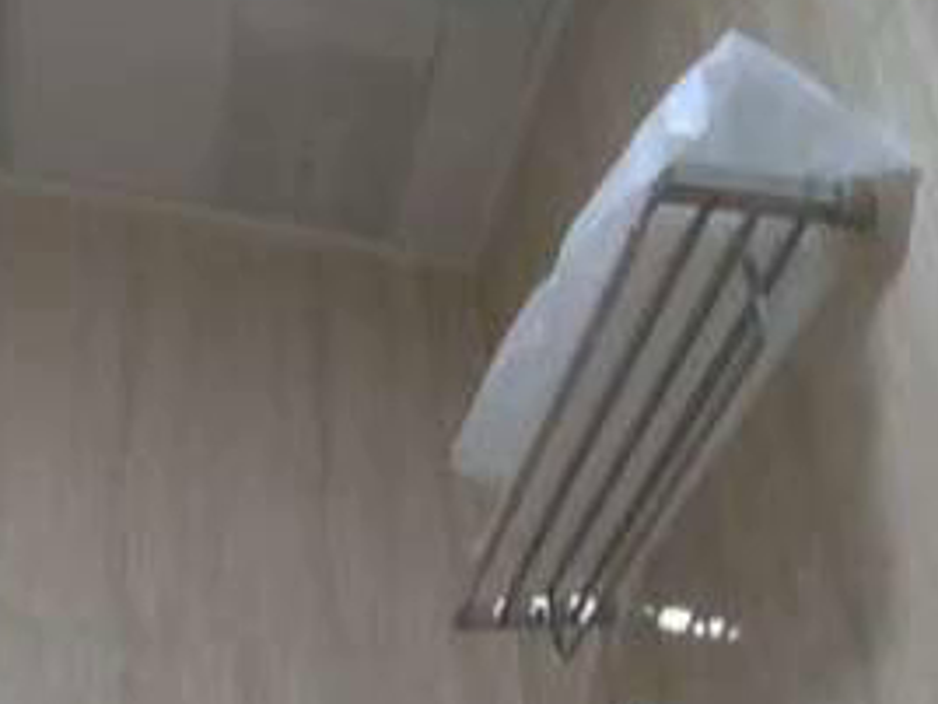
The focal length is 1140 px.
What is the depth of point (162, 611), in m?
1.561
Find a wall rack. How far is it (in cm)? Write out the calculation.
Pixel: (649, 387)
Opposite edges: (482, 628), (781, 180)
Apparent span = sqrt((781 - 482)**2 + (628 - 180)**2) = 539 px
Physical span ~ 55.4 cm
Depth = focal length * physical span / apparent span = 1140 * 55.4 / 539 = 117.2 cm
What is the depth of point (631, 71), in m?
1.453
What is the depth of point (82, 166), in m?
1.770
